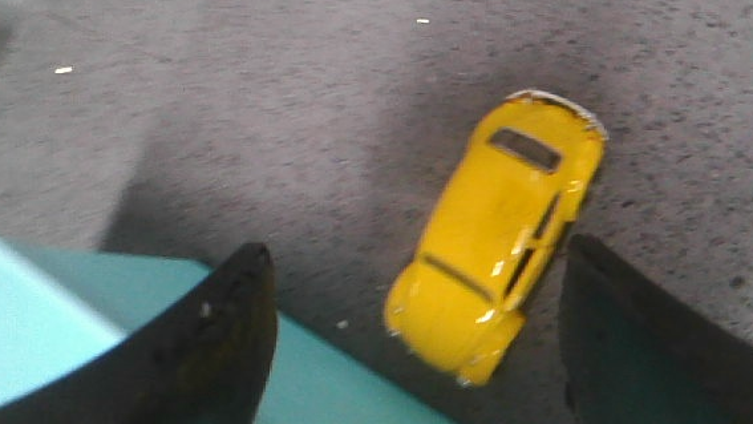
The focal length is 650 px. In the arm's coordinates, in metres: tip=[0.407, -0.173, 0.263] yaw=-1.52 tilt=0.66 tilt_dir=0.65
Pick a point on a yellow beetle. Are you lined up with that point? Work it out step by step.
Yellow beetle: pixel (514, 192)
Spot straight below the gripper: (538, 287)
Gap right in the image ~ -0.004 m
Gap up in the image ~ 0.030 m
Image right, in the arm's axes = (cos(yaw), sin(yaw)) = (cos(-1.52), sin(-1.52)) = (0.051, -0.999)
Image up, in the arm's axes = (-sin(yaw), cos(yaw)) = (0.999, 0.051)
Move = gap right * image right + gap up * image up = -0.004 * (0.051, -0.999) + 0.030 * (0.999, 0.051) = (0.030, 0.006) m
New position = tip + move = (0.407, -0.173) + (0.030, 0.006) = (0.437, -0.167) m
Distance to move = sqrt(0.030**2 + 0.006**2) = 0.031 m
Lined up (within 0.02 m)? 0.031 >= 0.02, so no
